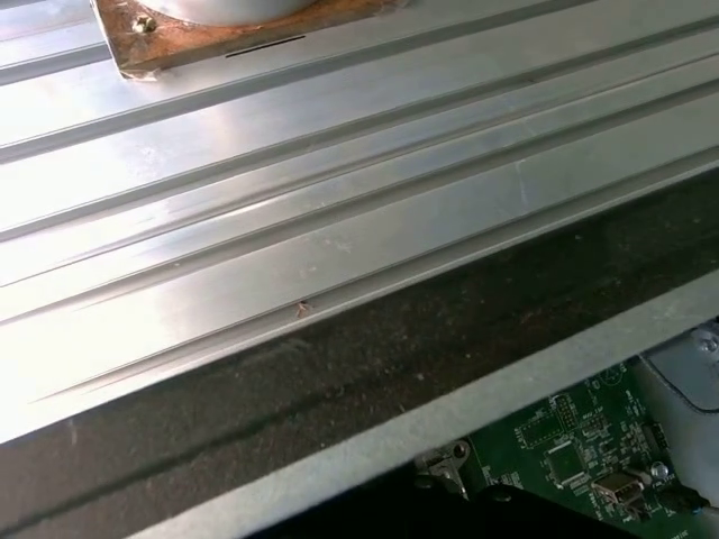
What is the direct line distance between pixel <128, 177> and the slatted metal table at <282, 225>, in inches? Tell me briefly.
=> Measured in 3D, the distance from pixel <128, 177> to the slatted metal table at <282, 225> is 3.1 inches.
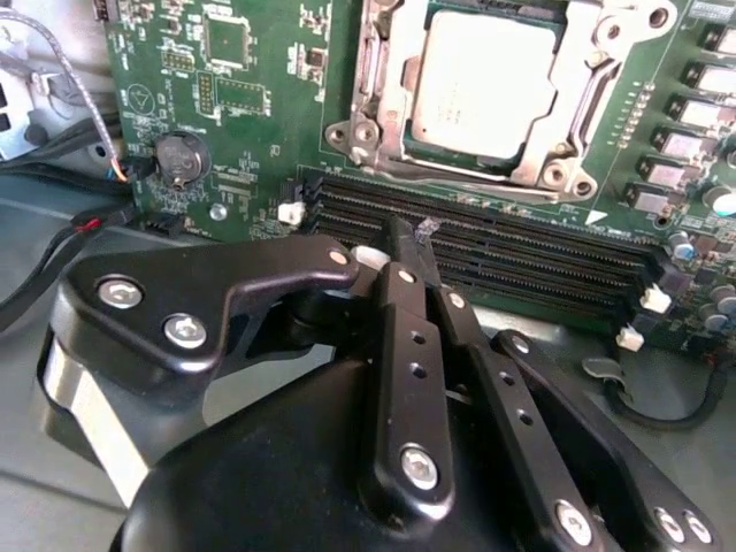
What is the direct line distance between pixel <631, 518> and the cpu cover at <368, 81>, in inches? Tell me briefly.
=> Measured in 3D, the distance from pixel <631, 518> to the cpu cover at <368, 81> is 5.6 inches.
